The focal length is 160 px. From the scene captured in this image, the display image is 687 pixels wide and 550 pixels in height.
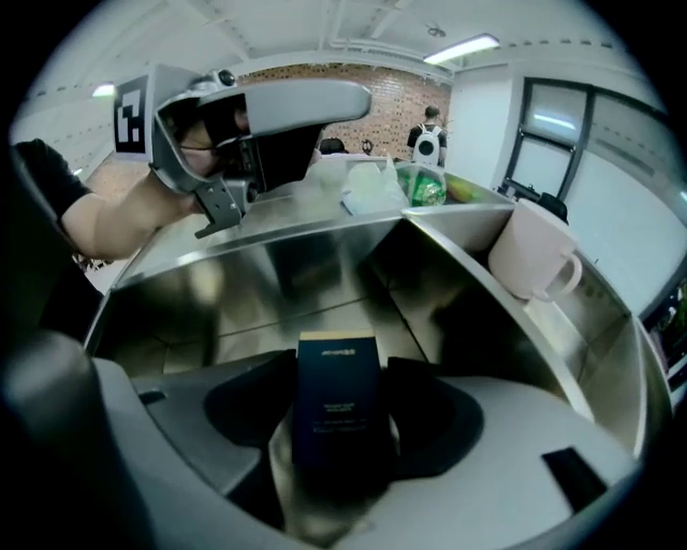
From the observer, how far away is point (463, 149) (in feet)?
6.453

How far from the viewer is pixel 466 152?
192.7 cm

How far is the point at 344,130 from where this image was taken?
2320mm

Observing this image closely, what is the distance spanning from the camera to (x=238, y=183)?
0.128 m

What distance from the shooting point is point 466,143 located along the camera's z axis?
6.095 ft

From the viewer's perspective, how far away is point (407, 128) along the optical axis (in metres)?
2.312
